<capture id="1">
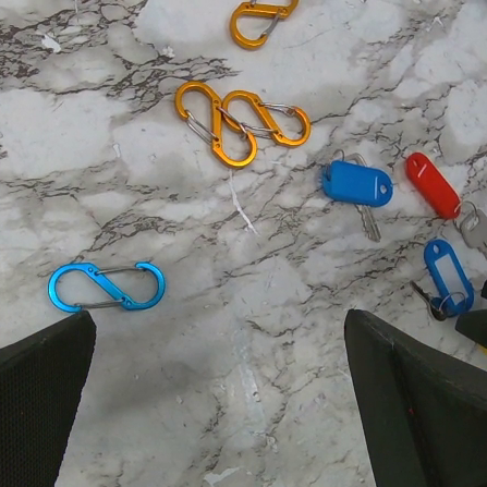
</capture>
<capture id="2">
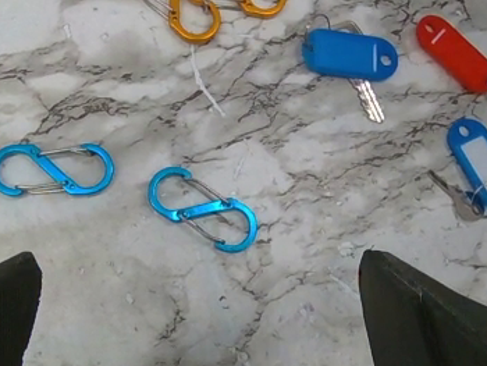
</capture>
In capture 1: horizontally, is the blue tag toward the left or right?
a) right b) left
a)
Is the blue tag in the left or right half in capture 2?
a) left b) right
b)
